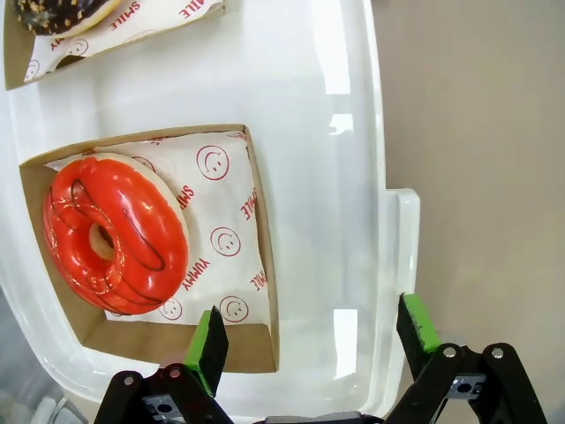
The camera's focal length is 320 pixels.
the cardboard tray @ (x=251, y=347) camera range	176 mm.
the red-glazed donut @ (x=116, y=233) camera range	141 mm.
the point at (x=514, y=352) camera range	81 mm.
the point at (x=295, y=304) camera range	180 mm.
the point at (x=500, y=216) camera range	159 mm.
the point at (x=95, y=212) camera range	139 mm.
